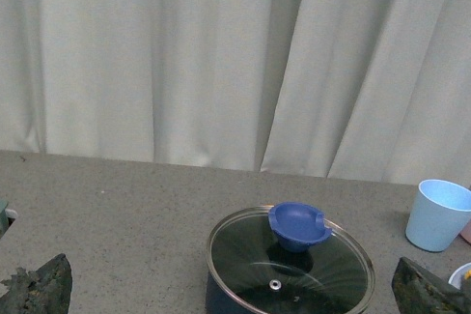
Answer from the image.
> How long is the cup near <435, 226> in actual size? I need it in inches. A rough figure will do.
4
